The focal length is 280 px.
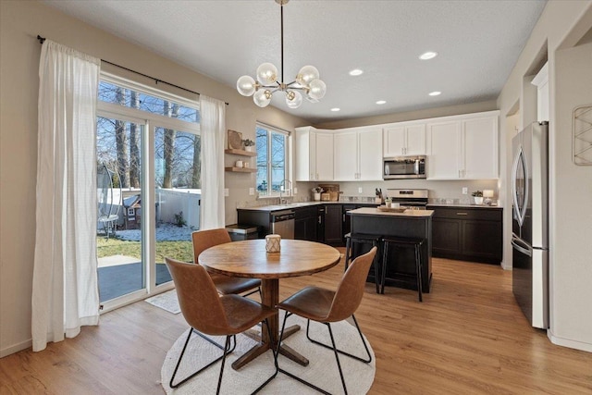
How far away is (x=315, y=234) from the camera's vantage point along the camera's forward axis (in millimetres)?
5680

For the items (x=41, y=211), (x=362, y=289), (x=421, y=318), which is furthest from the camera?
(x=421, y=318)

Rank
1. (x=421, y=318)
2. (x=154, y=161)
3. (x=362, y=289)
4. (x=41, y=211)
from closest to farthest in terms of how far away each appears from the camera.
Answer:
(x=362, y=289) < (x=41, y=211) < (x=421, y=318) < (x=154, y=161)

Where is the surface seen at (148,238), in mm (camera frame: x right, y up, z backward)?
(-1709, -471, -3291)

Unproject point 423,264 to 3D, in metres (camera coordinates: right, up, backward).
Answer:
(1.49, -0.78, -3.33)

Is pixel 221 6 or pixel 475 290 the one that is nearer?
pixel 221 6

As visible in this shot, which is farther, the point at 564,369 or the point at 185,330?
the point at 185,330

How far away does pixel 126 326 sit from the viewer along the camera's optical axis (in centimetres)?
259

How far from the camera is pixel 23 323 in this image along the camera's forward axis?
2.24 metres

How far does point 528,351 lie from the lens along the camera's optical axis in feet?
7.03

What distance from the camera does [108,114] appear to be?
113 inches

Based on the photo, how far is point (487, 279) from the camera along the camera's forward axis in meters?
3.81

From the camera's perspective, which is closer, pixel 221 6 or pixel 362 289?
pixel 362 289

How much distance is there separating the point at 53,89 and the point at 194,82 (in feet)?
5.39

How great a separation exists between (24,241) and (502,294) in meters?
4.73

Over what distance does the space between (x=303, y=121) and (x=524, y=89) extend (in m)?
4.02

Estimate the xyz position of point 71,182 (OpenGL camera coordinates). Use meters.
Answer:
(-1.90, 0.13, -2.41)

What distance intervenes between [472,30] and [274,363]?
135 inches

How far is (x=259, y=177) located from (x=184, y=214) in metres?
1.69

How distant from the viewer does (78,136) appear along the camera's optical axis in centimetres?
249

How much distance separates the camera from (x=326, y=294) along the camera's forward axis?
208cm

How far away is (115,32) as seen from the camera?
2.77 meters

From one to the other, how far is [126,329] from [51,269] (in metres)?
0.79
